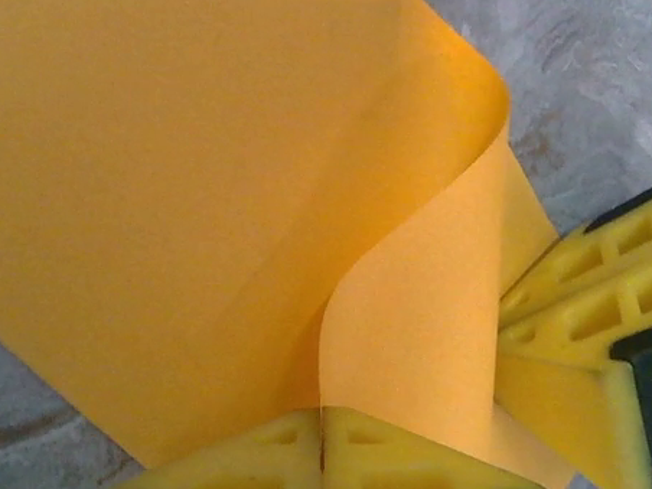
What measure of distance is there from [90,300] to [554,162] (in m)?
0.11

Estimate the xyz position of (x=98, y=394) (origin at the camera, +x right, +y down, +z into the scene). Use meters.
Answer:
(-0.035, 0.023, 0.087)

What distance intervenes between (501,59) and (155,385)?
100 mm

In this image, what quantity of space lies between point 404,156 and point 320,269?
0.03 metres

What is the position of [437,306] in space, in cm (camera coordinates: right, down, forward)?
(2.0, 1.1, 10.3)

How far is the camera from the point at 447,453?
73 millimetres

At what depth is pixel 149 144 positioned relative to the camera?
8.7cm

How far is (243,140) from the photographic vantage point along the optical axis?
3.72 inches

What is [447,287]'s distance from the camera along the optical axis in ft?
0.34

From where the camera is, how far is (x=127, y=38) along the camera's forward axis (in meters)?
0.08

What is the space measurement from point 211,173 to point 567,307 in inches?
2.79

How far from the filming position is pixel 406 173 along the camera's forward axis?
0.343 ft

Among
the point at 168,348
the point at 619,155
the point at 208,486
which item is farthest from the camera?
the point at 619,155

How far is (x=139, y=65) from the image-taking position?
3.33 inches

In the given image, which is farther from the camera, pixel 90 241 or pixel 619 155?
pixel 619 155

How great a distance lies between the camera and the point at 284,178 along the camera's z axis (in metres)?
0.10

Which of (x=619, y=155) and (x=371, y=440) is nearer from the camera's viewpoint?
(x=371, y=440)

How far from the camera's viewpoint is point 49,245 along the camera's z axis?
82 mm

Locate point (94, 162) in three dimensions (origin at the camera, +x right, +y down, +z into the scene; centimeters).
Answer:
(-3.5, -1.2, 8.3)

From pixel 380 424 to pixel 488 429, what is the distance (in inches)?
1.61

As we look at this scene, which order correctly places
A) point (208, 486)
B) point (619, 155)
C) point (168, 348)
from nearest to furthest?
point (208, 486), point (168, 348), point (619, 155)
